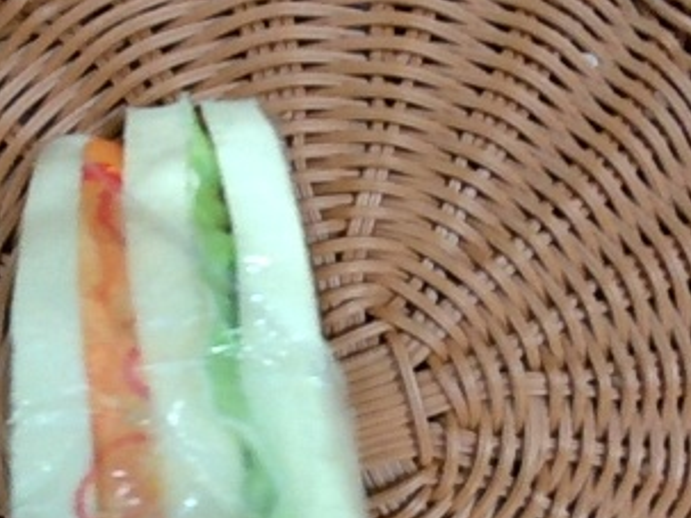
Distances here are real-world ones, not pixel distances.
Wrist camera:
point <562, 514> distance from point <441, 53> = 10.4 cm
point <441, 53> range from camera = 19.6 cm
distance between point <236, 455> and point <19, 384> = 3.6 cm
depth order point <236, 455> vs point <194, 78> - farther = point <194, 78>
